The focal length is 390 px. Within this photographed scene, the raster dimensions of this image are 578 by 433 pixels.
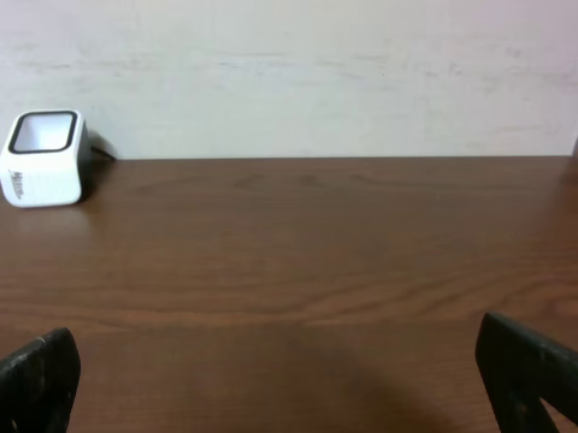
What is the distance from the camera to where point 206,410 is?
0.253 meters

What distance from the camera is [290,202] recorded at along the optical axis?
1.631 feet

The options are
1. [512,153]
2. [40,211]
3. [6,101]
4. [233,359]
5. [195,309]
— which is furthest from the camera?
[512,153]

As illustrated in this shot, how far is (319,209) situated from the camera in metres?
0.485

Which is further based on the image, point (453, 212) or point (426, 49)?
point (426, 49)

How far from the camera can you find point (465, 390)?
278 mm

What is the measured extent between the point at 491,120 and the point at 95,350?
0.629 m

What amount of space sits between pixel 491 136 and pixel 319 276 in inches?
17.26

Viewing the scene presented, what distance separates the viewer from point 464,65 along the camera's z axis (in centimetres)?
57.9

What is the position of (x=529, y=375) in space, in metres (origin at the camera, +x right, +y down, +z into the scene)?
(0.047, 0.031, 0.078)

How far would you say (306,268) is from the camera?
0.386 metres

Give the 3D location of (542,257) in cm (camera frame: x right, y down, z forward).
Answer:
(26.5, 4.3, 42.0)

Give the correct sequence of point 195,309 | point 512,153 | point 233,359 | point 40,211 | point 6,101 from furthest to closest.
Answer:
point 512,153 → point 6,101 → point 40,211 → point 195,309 → point 233,359

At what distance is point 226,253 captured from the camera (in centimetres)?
40.1

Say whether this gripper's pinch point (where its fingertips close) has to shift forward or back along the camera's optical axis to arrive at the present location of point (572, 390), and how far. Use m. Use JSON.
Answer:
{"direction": "back", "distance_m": 0.027}

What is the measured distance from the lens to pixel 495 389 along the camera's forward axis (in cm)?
9.0

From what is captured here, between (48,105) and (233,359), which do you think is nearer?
(233,359)

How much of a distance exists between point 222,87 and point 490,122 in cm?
42.2

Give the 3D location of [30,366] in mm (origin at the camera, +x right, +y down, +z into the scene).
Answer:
(-51, 30, 74)

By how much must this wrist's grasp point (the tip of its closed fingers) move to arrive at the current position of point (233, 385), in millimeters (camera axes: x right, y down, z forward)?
(-34, 84, 176)

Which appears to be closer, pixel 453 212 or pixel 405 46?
pixel 453 212

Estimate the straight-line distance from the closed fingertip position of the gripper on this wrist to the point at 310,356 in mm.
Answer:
214

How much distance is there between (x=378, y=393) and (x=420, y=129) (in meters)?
0.459

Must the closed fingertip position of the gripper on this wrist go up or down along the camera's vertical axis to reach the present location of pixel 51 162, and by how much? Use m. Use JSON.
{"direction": "up", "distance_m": 0.097}

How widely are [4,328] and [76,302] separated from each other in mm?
55

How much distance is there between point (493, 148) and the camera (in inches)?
25.72

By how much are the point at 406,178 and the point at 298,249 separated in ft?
0.804
